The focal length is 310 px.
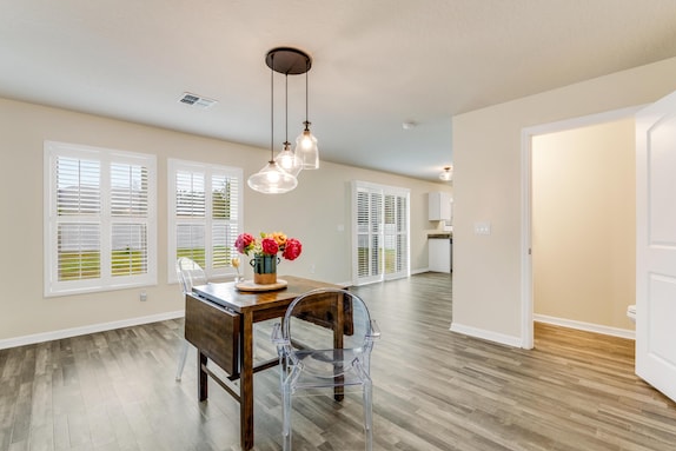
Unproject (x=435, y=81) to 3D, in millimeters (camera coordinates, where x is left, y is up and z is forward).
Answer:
(-824, 1203, 2605)

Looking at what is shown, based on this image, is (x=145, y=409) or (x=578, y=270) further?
(x=578, y=270)

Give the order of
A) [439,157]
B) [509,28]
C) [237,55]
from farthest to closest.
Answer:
[439,157]
[237,55]
[509,28]

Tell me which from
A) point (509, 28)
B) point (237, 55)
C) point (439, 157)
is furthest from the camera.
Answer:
point (439, 157)

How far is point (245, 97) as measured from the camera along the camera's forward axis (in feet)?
9.74

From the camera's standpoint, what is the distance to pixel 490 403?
194cm

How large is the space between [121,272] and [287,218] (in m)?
2.33

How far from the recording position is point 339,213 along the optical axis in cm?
603

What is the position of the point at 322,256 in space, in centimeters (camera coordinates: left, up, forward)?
(27, -57, 570)

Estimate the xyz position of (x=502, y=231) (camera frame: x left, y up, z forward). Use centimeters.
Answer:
(-164, -6, 300)

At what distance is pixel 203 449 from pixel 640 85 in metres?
3.81

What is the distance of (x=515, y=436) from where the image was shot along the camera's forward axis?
1.62m

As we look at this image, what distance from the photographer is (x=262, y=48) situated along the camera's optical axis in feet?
7.16

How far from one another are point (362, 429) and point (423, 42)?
8.00 feet

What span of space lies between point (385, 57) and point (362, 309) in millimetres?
1773

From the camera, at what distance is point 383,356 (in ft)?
8.96

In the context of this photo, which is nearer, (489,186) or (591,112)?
(591,112)

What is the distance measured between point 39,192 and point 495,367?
4614 millimetres

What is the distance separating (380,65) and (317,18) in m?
0.68

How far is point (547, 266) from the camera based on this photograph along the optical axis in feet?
12.0

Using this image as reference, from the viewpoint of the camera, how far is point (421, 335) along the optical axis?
3243 millimetres

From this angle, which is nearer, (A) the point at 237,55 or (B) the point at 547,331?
(A) the point at 237,55

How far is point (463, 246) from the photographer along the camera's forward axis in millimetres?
3305
